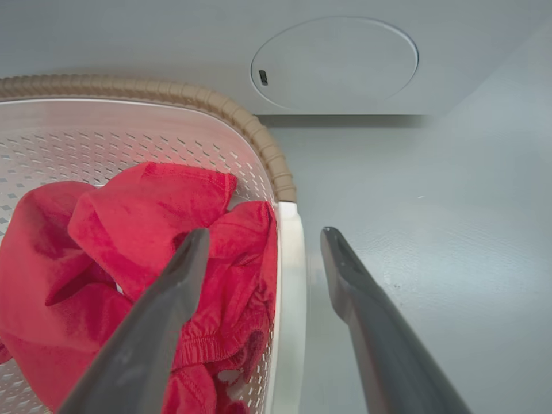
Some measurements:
**Please report the distance between the lens and the point at (361, 182). Roughly is fine.**
266 millimetres.

**For this image, determine the depth of the point at (509, 97). Roughly is fine.**
260 millimetres.

**Is it the case that the point at (453, 238) is closer to the camera than the point at (50, 333)? Yes or no?**
No.

**the point at (347, 156) further than 200 millimetres from cam
Yes or no?**
Yes.

**does the point at (354, 177) exceed 200 millimetres in distance from the camera
Yes or no?**
Yes.

**Guess how far the point at (543, 206) is from the lens. Roughly is fine.**
236 millimetres.

